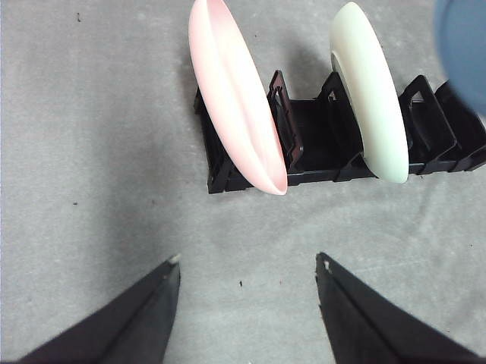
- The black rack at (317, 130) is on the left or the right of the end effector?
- Right.
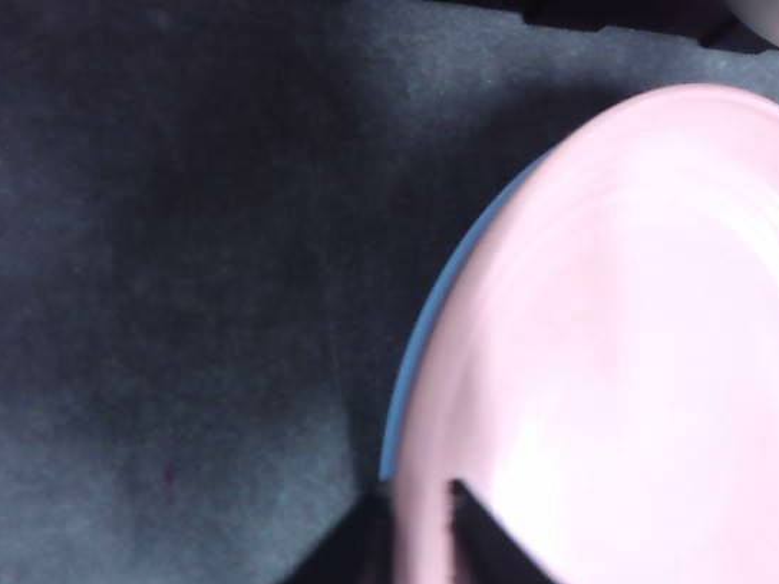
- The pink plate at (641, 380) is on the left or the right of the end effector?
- Right.
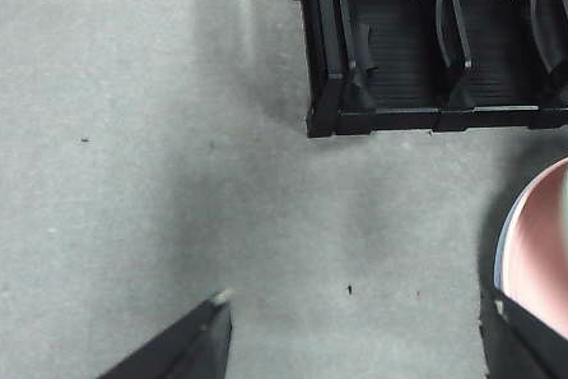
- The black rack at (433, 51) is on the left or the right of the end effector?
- Right.
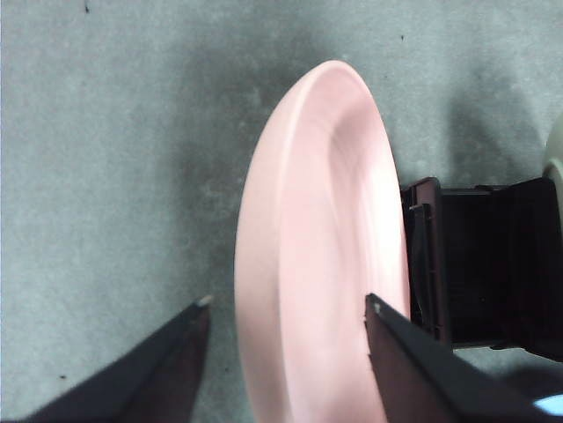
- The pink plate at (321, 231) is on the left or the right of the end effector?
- Right.
